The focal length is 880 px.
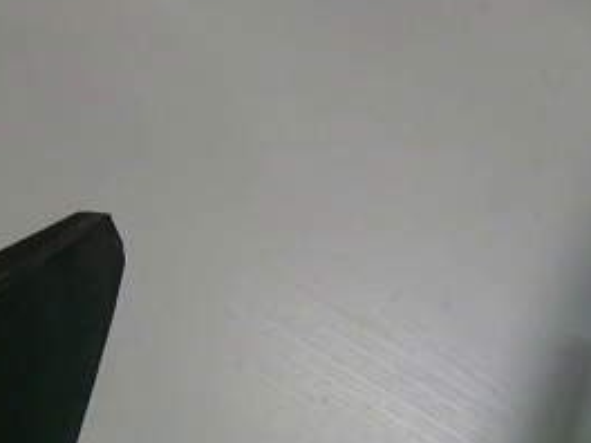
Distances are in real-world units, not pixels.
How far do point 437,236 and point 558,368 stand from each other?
4.10 inches

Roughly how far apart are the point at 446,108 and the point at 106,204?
214mm

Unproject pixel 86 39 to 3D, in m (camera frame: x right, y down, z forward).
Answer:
(-0.111, -0.098, 0.478)

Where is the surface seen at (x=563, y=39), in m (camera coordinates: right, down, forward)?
(0.187, -0.127, 0.587)

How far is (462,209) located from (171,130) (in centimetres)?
17.5

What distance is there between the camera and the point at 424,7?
0.56m

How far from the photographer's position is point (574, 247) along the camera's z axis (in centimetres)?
53.4

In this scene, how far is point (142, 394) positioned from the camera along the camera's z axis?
43.1cm

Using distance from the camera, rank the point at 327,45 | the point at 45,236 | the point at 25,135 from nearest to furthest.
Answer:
1. the point at 45,236
2. the point at 25,135
3. the point at 327,45

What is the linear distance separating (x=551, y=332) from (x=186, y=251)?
217 millimetres

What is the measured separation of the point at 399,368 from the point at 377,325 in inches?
1.00

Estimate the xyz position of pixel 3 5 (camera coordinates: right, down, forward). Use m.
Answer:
(-0.151, -0.114, 0.470)

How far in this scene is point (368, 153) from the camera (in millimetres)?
509

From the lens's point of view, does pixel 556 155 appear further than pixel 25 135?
Yes

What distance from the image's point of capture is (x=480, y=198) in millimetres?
524

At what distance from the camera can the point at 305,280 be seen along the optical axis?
1.552 feet

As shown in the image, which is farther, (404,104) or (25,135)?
(404,104)

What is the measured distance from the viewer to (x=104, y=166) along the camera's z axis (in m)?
0.46

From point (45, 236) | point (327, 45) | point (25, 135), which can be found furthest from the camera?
point (327, 45)

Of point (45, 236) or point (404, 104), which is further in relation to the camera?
point (404, 104)

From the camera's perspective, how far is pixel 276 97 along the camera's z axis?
0.50 m

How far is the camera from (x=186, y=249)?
1.505ft
